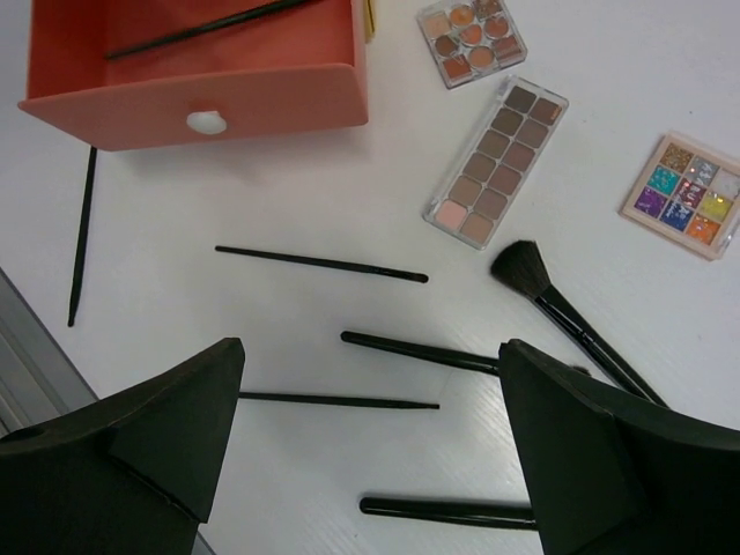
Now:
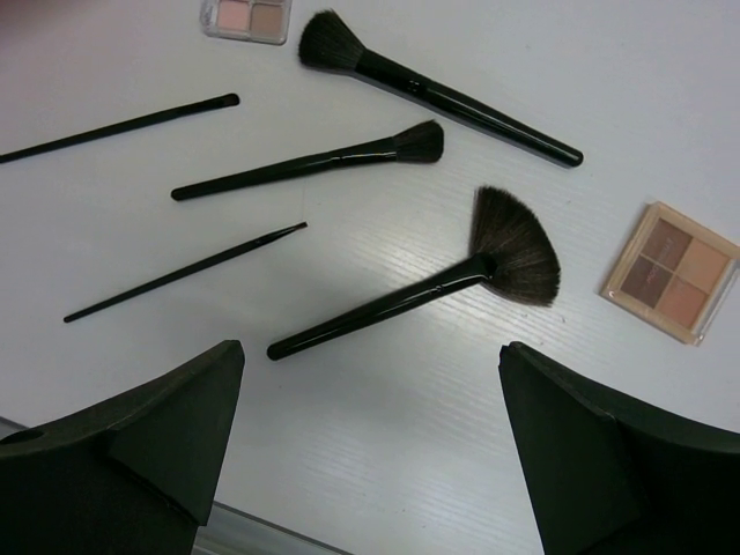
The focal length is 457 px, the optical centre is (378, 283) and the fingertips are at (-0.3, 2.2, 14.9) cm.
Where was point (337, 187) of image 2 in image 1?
[477, 387]
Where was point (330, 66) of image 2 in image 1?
[514, 287]
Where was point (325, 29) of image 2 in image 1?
[523, 258]
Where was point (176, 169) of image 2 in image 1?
[353, 314]
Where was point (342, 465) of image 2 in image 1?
out of view
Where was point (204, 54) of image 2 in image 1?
[415, 234]
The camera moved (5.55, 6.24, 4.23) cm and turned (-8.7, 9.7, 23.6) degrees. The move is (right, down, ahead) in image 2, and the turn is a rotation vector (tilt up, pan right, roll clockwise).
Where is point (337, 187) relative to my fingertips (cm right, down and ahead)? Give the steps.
In image 1: (477, 387)
Lens distortion: small
With the camera's turn undone = (477, 387) rotated by (8.7, -9.7, -23.6) degrees = (417, 285)
Shift in y = 285 - 187 = 98 px
Pixels from centre = 285 - 283 = 2 px
Depth = (focal length * move down - pixels from centre * move ahead) / shift = (457 * 6.24 - 2 * 4.23) / 98 = (2851.68 - 8.46) / 98 = 2843.22 / 98 = 29.0 cm
Right of the camera = (x - centre x) * depth / focal length = (337 - 378) * 29.0 / 457 = -2.6 cm
Down from the camera = (y - centre y) * depth / focal length = (187 - 283) * 29.0 / 457 = -6.1 cm
Offset = (right, down, depth) - fingertips = (-2.6, -6.1, 29.0) - (-0.3, 2.2, 14.9) = (-2.3, -8.3, 14.1) cm
If I closed now, would that point be between the fingertips? no
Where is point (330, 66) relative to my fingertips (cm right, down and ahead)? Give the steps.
In image 1: (514, 287)
Lens distortion: small
With the camera's turn undone = (514, 287) rotated by (8.7, -9.7, -23.6) degrees = (413, 181)
Shift in y = 181 - 66 = 115 px
Pixels from centre = 181 - 283 = -102 px
Depth = (focal length * move down - pixels from centre * move ahead) / shift = (457 * 6.24 - (-102) * 4.23) / 115 = (2851.68 - (-431.46)) / 115 = 3283.14 / 115 = 28.5 cm
Right of the camera = (x - centre x) * depth / focal length = (330 - 378) * 28.5 / 457 = -3.0 cm
Down from the camera = (y - centre y) * depth / focal length = (66 - 283) * 28.5 / 457 = -13.5 cm
Offset = (right, down, depth) - fingertips = (-3.0, -13.5, 28.5) - (-0.3, 2.2, 14.9) = (-2.7, -15.7, 13.6) cm
If I closed now, would that point be between the fingertips? no
